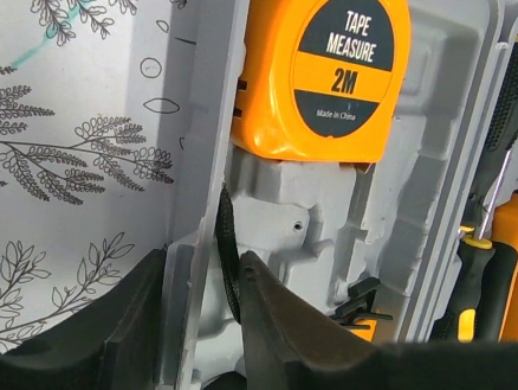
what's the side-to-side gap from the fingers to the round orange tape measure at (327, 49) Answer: 3.5cm right
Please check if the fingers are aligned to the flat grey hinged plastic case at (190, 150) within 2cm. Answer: no
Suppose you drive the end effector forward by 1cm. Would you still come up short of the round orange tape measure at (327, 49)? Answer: yes
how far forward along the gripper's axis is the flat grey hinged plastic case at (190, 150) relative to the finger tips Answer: 1.5cm
